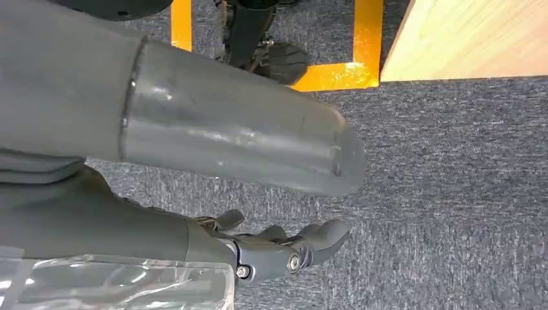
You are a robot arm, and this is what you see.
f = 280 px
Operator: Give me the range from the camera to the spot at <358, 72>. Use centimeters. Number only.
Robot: 63.9
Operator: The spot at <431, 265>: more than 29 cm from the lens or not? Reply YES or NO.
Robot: YES
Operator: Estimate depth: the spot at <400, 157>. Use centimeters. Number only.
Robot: 62.5
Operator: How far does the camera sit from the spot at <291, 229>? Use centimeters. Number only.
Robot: 70.2
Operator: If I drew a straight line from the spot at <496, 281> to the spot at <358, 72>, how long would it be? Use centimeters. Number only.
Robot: 54.3
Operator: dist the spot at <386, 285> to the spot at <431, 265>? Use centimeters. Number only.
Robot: 10.9
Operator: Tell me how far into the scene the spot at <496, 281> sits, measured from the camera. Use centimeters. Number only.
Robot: 59.1
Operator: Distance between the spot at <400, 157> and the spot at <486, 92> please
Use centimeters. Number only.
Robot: 21.7
